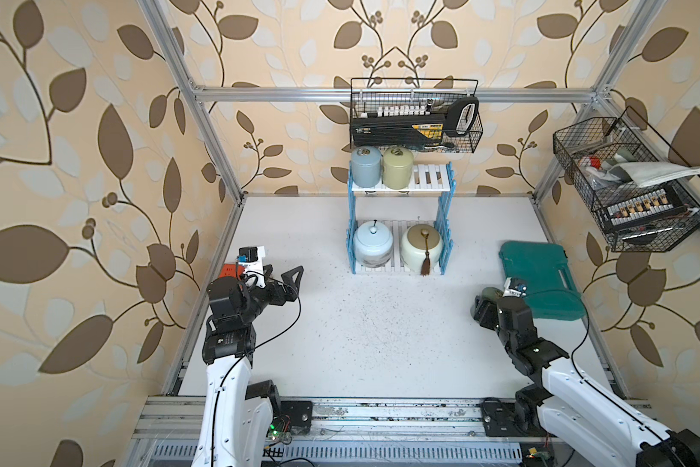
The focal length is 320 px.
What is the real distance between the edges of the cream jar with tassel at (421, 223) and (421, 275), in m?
0.16
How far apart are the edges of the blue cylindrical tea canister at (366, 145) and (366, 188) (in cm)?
11.9
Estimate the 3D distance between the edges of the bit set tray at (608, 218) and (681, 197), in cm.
12.7
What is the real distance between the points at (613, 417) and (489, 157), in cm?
84.4
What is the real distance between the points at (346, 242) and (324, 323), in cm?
24.2
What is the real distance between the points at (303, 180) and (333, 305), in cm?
50.8
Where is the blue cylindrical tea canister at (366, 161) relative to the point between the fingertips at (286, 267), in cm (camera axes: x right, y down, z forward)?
20.2, -27.2, 2.1
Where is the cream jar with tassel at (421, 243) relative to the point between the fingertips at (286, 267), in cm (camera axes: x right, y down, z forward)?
36.3, -5.4, 14.5
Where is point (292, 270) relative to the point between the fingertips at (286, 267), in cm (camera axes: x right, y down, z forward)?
3.3, -0.1, -6.4
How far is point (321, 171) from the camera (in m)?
1.18
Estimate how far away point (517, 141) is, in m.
1.07
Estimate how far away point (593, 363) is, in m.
0.84
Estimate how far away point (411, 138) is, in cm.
86.7
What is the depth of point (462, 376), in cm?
83.2
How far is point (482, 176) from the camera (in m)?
1.19
